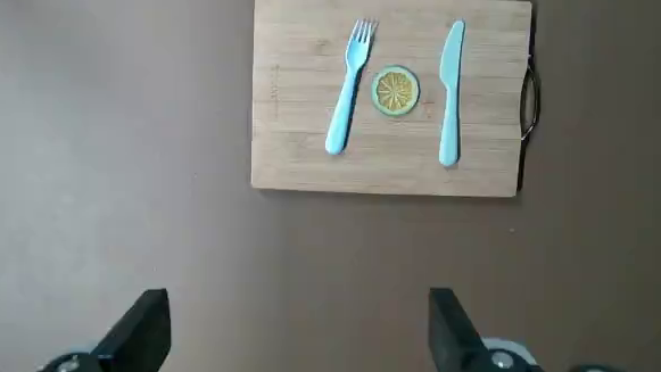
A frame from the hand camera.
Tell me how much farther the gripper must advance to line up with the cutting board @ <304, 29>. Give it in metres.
0.399 metres
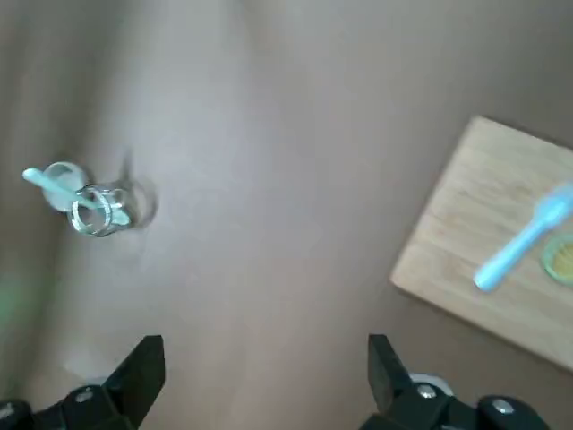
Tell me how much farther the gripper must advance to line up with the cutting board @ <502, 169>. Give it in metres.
0.281 metres
